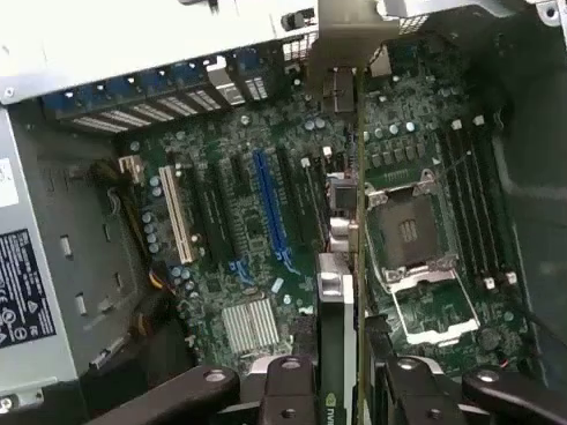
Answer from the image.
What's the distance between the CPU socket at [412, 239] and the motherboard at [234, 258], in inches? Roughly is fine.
Just about 6 inches.
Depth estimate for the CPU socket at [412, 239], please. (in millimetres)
406 millimetres from the camera.
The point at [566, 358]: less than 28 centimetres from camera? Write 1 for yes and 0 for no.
0
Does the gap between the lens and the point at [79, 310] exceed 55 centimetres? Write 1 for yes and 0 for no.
0
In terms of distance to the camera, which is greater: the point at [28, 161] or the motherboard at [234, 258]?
The motherboard at [234, 258].
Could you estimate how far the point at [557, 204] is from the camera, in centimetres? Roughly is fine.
It's roughly 32 centimetres from the lens.
